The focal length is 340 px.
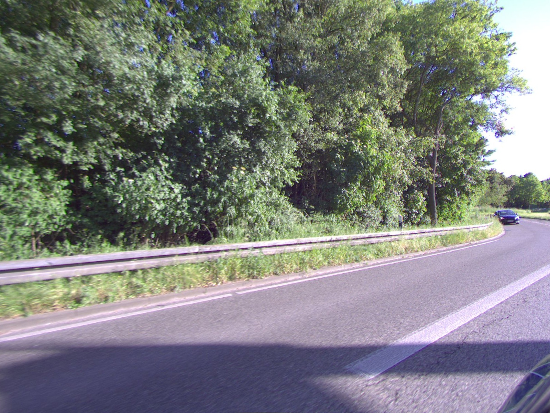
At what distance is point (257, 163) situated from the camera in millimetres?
10005

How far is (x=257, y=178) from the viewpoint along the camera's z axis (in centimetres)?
1027

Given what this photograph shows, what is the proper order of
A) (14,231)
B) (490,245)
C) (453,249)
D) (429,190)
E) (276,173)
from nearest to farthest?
(14,231)
(276,173)
(453,249)
(490,245)
(429,190)

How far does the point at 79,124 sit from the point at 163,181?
2.31 metres

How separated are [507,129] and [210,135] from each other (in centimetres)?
2107

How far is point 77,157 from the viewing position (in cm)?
779

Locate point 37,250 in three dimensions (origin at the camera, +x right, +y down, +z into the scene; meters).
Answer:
(-5.58, 0.98, 7.90)

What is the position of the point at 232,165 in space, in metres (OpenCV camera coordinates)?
(-1.22, -1.13, 9.74)

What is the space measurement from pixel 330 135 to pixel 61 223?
9525 mm

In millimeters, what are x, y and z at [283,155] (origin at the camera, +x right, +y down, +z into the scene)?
(282, -1643, 11399)

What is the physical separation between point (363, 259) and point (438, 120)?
13554 mm

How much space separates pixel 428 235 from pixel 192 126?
31.3 feet

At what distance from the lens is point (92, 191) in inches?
340

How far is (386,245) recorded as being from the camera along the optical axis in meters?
10.7

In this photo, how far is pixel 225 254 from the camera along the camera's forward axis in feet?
22.1

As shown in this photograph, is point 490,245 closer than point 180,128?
No

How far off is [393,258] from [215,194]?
5.50 m

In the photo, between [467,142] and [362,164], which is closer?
[362,164]

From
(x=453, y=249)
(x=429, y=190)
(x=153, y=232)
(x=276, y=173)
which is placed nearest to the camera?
(x=153, y=232)

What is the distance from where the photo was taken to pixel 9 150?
7994 mm

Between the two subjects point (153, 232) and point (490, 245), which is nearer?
point (153, 232)

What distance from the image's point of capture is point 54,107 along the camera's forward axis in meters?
7.07

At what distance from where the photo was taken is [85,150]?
25.8 feet
